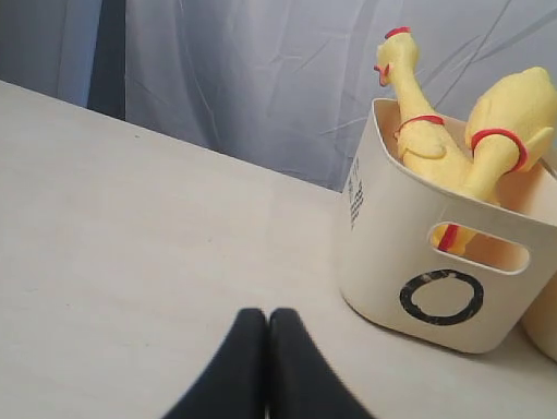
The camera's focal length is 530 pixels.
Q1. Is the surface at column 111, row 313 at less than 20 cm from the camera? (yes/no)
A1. No.

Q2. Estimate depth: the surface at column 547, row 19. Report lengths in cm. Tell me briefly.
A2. Depth: 72.0 cm.

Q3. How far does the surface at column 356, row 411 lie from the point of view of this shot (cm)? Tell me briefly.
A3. Approximately 7.8 cm.

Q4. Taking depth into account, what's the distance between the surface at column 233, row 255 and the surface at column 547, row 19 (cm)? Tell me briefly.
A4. Approximately 53.9 cm.

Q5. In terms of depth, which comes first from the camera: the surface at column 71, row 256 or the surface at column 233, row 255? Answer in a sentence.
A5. The surface at column 71, row 256 is in front.

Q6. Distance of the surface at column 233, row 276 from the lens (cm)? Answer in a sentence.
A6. The depth is 47.3 cm.

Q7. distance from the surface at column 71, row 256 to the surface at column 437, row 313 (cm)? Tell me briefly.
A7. Roughly 30.4 cm.

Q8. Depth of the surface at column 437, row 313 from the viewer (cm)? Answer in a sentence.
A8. Its depth is about 45.6 cm.

